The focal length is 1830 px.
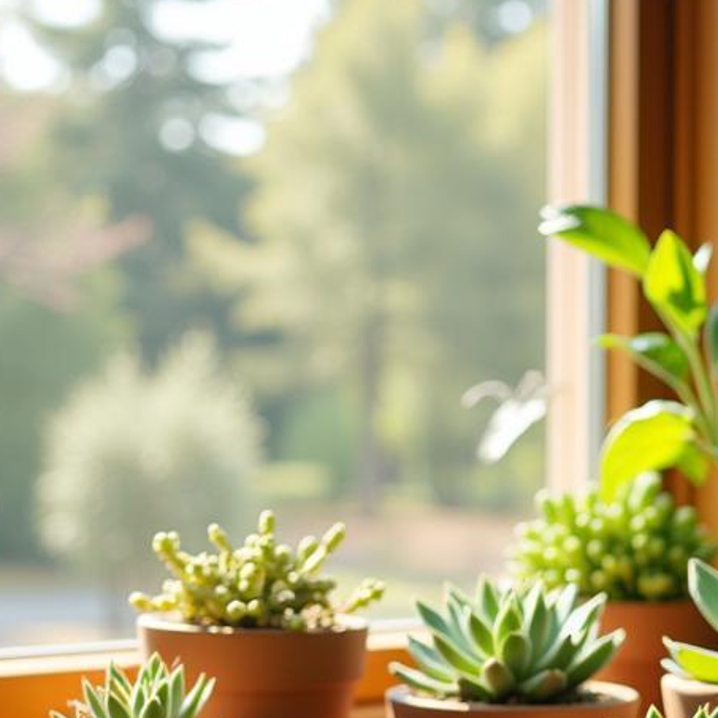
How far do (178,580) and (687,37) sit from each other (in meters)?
0.83

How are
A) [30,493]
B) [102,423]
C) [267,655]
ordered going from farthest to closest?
[30,493] → [102,423] → [267,655]

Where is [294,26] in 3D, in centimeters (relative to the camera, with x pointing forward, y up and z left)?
(290, 51, 10)

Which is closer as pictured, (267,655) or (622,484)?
(267,655)

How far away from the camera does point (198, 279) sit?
7527mm

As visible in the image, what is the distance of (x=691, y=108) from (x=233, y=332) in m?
5.86

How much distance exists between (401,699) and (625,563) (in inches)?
14.1

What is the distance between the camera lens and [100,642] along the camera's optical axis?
5.42 ft

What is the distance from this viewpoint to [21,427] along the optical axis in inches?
308

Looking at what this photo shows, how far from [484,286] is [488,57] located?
97cm

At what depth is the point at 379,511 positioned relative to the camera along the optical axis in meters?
6.48

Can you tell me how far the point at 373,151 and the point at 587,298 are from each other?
20.1 feet

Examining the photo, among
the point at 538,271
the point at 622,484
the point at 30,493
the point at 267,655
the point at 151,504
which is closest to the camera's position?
the point at 267,655

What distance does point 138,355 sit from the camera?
7.48 meters

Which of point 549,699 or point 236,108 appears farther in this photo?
point 236,108

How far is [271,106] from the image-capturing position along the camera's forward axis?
802cm

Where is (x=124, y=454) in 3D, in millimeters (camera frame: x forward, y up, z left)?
(5728, -298, 731)

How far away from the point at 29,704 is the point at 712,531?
72cm

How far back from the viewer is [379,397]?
24.4 ft

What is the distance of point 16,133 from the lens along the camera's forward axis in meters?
7.27

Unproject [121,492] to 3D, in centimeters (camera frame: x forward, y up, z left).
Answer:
(563, -41, 73)

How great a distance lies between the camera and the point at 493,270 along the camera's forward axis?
303 inches
